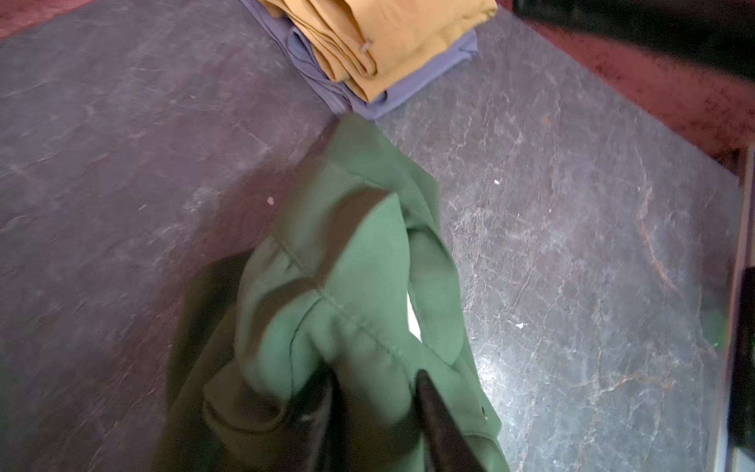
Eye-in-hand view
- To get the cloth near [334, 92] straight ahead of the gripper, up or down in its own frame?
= up
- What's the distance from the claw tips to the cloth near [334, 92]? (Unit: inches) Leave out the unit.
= 10.8
